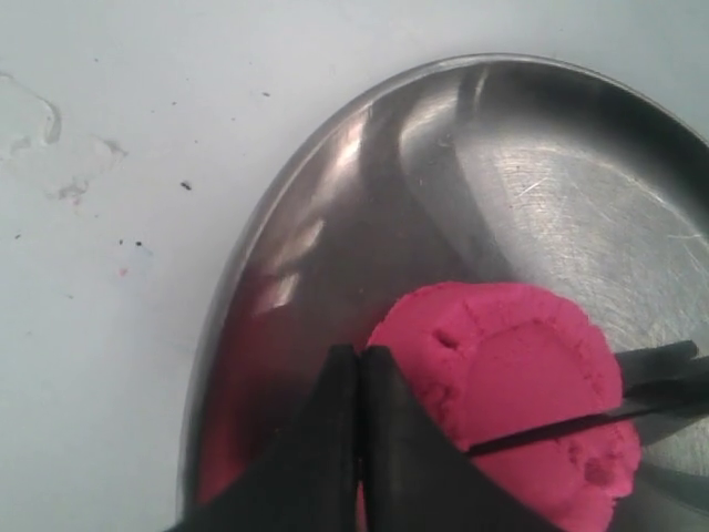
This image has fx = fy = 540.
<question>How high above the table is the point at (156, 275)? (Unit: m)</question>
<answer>0.000m.</answer>
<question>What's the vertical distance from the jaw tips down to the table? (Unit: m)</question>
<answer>0.028m.</answer>
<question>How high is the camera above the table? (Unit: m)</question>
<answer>0.140m.</answer>
